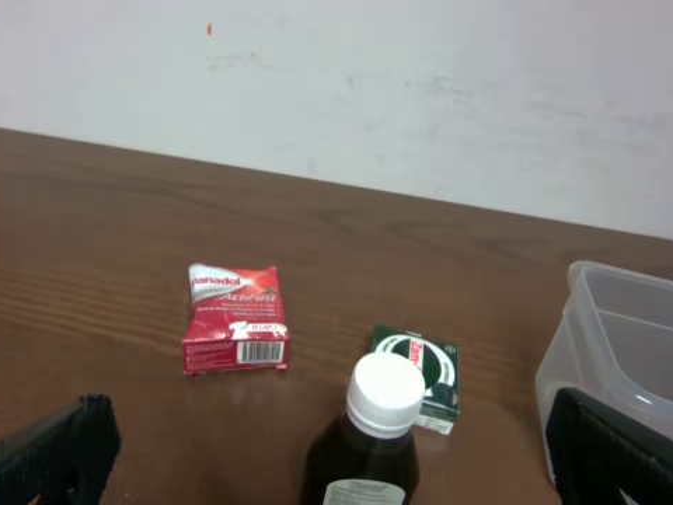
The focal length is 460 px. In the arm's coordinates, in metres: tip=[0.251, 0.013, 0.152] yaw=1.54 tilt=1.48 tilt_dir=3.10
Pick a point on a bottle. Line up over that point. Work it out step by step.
Bottle: at (363, 458)
Spot straight below the gripper: below the image
Offset right in the image ~ 0.030 m
Offset up in the image ~ 0.051 m
Image right, in the arm's axes = (cos(yaw), sin(yaw)) = (cos(1.54), sin(1.54)) = (0.031, 1.000)
Image up, in the arm's axes = (-sin(yaw), cos(yaw)) = (-1.000, 0.031)
Move = offset right * image right + offset up * image up = 0.030 * (0.031, 1.000) + 0.051 * (-1.000, 0.031) = (-0.050, 0.032) m
Goal = tip + move = (0.251, 0.013) + (-0.050, 0.032) = (0.201, 0.045) m
Distance to move = sqrt((-0.050)**2 + 0.032**2) = 0.059 m
Already lined up (within 0.02 m)? 0.059 >= 0.02, so no
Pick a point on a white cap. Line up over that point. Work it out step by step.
White cap: at (384, 394)
Spot straight below the gripper: below the image
Offset right in the image ~ 0.033 m
Offset up in the image ~ 0.057 m
Image right, in the arm's axes = (cos(yaw), sin(yaw)) = (cos(1.54), sin(1.54)) = (0.031, 1.000)
Image up, in the arm's axes = (-sin(yaw), cos(yaw)) = (-1.000, 0.031)
Move = offset right * image right + offset up * image up = 0.033 * (0.031, 1.000) + 0.057 * (-1.000, 0.031) = (-0.056, 0.035) m
Goal = tip + move = (0.251, 0.013) + (-0.056, 0.035) = (0.195, 0.048) m
Distance to move = sqrt((-0.056)**2 + 0.035**2) = 0.066 m
Already lined up (within 0.02 m)? 0.066 >= 0.02, so no
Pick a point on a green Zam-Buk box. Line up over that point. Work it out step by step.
Green Zam-Buk box: at (435, 357)
Spot straight below the gripper: below the image
Offset right in the image ~ 0.100 m
Offset up in the image ~ 0.169 m
Image right, in the arm's axes = (cos(yaw), sin(yaw)) = (cos(1.54), sin(1.54)) = (0.031, 1.000)
Image up, in the arm's axes = (-sin(yaw), cos(yaw)) = (-1.000, 0.031)
Move = offset right * image right + offset up * image up = 0.100 * (0.031, 1.000) + 0.169 * (-1.000, 0.031) = (-0.166, 0.105) m
Goal = tip + move = (0.251, 0.013) + (-0.166, 0.105) = (0.085, 0.118) m
Distance to move = sqrt((-0.166)**2 + 0.105**2) = 0.196 m
Already lined up (within 0.02 m)? 0.196 >= 0.02, so no
